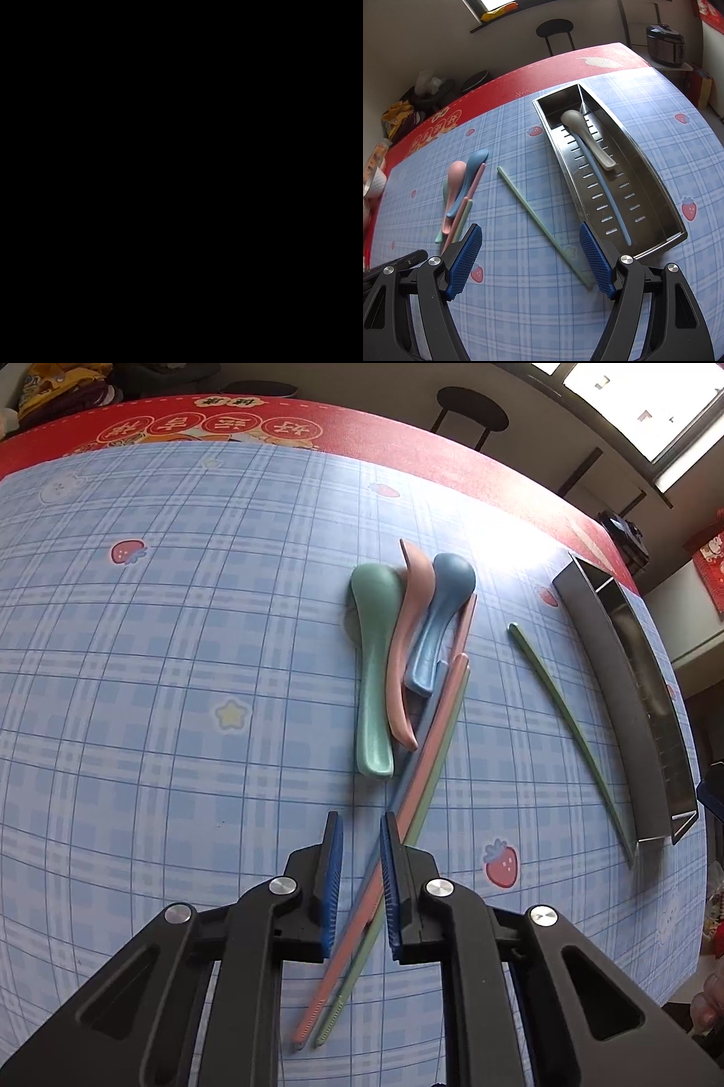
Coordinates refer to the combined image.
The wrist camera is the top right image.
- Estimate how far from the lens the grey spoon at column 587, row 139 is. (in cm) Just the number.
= 24
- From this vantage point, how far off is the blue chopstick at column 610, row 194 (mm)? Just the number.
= 194
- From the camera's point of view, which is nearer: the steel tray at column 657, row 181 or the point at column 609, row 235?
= steel tray at column 657, row 181
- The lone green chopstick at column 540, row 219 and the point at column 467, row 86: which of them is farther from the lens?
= point at column 467, row 86
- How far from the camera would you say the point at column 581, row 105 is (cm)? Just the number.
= 29
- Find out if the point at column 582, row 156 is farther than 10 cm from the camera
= yes
